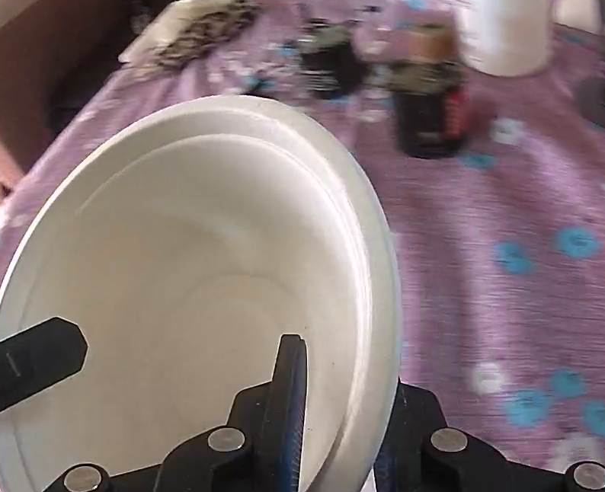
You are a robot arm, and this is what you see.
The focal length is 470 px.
Tell me: the point at column 45, row 102 or the point at column 558, row 23, which is nearer the camera? The point at column 558, row 23.
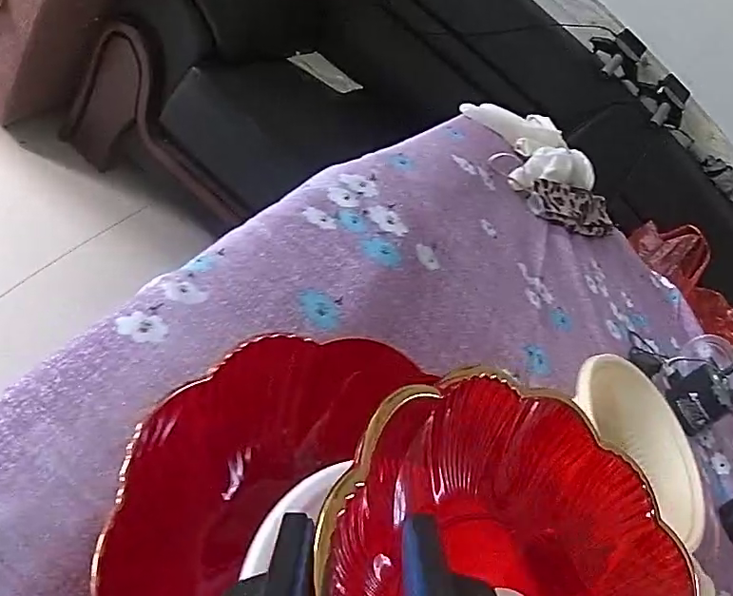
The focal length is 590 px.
Tell me: the point at column 632, row 372 or the point at column 48, row 217, which is nearer the camera? The point at column 632, row 372.
